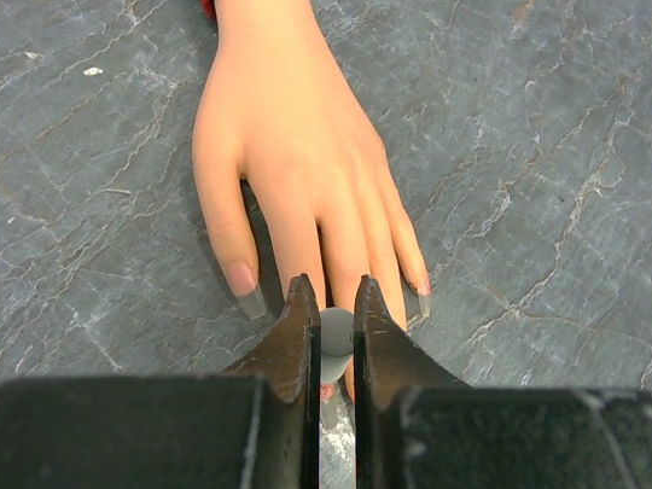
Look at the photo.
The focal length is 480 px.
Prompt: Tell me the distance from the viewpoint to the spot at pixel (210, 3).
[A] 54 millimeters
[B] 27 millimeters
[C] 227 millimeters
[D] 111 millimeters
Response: C

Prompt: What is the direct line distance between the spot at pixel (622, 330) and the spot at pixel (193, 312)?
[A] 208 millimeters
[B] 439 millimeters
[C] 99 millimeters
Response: A

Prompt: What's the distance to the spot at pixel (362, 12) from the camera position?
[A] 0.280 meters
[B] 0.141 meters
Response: A

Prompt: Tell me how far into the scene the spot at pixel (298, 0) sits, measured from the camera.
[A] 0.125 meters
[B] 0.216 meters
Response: B

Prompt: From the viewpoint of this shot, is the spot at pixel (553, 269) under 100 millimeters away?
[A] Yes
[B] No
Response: B

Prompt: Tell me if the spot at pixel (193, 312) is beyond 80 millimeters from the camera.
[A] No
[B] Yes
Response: B

